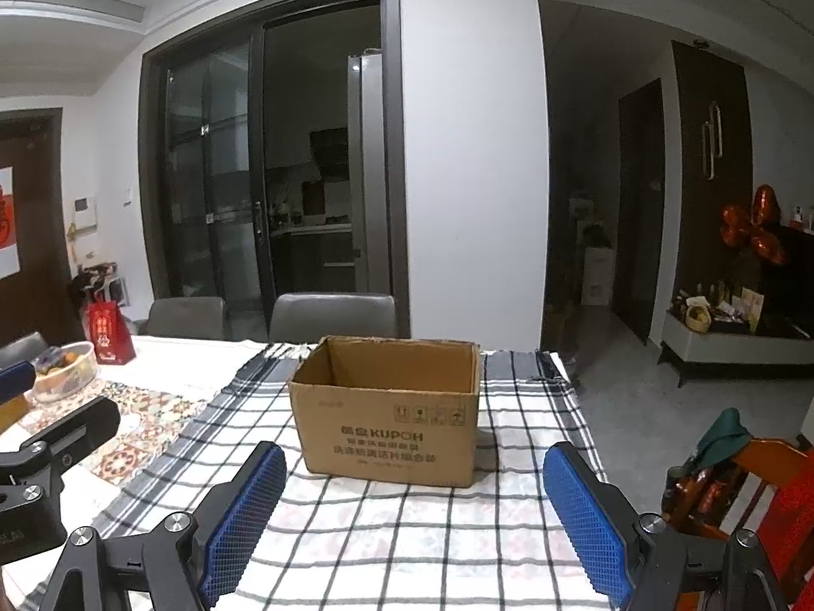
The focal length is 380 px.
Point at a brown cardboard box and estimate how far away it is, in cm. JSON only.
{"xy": [380, 409], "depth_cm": 42.9}
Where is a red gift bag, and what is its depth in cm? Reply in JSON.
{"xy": [105, 321], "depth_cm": 80.2}
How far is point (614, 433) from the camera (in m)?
1.634
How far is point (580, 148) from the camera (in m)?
3.177
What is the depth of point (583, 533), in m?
0.088
